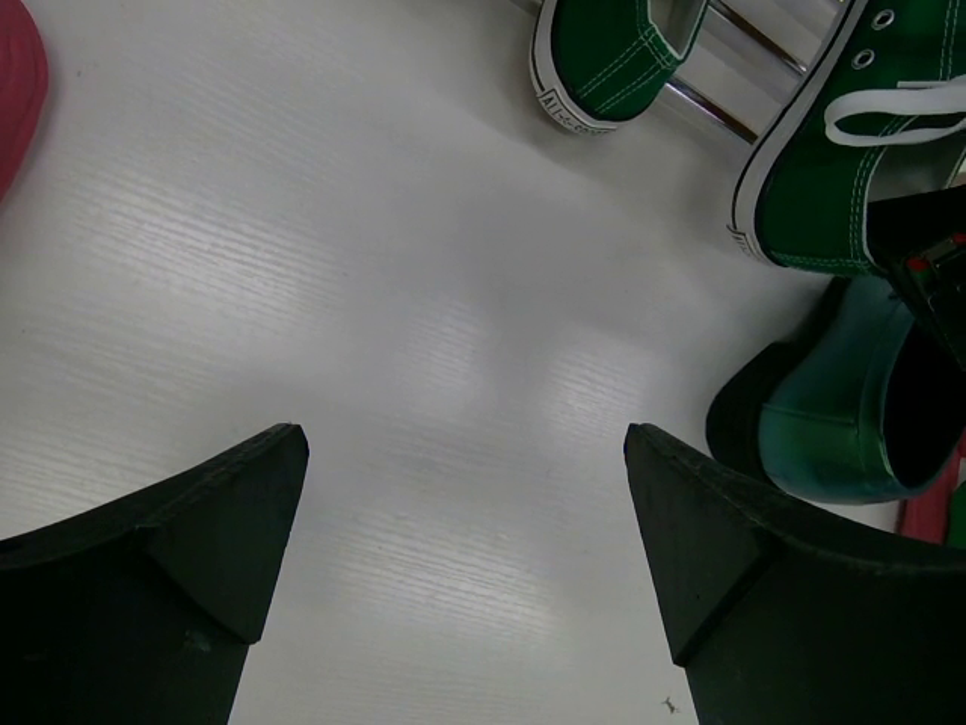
Query: In this image, is the red-pink flip-flop @ x=27, y=86 less than 0.3 metres from the tips of the fingers? Return JSON.
Result: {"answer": true}
